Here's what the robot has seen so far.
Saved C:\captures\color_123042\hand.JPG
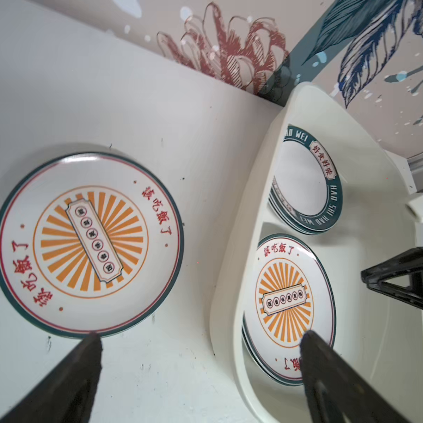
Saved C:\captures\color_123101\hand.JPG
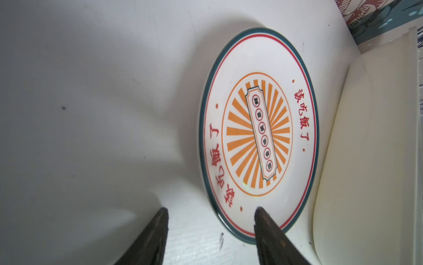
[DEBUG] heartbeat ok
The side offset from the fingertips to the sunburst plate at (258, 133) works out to 4.8 centimetres to the right.
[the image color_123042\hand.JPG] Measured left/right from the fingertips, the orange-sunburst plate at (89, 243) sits 11.5 centimetres to the left.
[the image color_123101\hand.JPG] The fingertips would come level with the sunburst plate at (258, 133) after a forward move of 6.6 centimetres.
